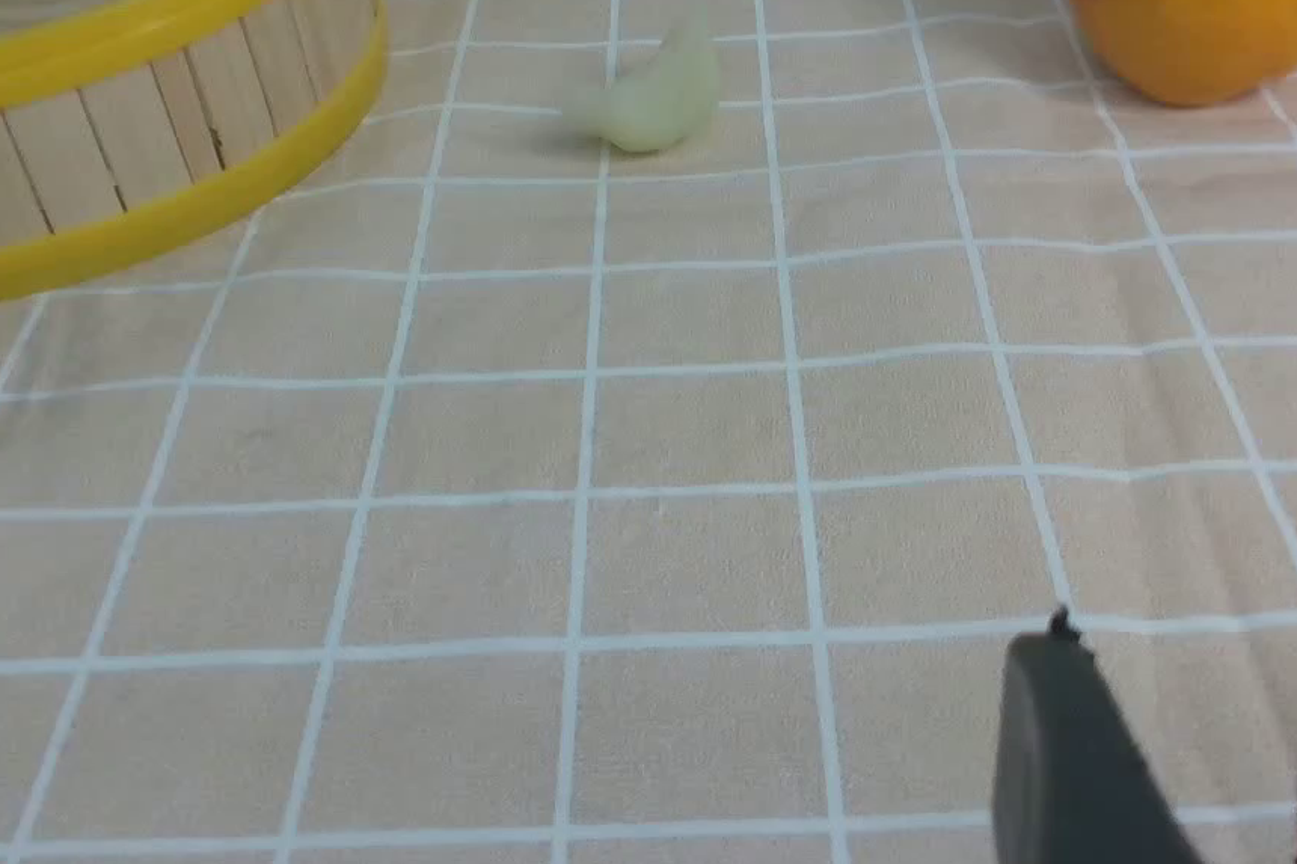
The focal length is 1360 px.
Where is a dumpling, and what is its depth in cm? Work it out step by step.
Position in the image: (652, 97)
Opposite edges: (628, 68), (678, 144)
Span in pixels = √((678 − 628)² + (144 − 68)²) = 91 px
True span ≈ 2.9 cm
Distance from the camera = focal length × true span ÷ span in pixels = 1360 × 2.9 ÷ 91 = 43.3 cm
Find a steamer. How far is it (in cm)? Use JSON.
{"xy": [47, 136], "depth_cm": 35.0}
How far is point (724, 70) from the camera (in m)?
0.440
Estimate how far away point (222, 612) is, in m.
0.290
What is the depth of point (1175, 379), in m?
0.325
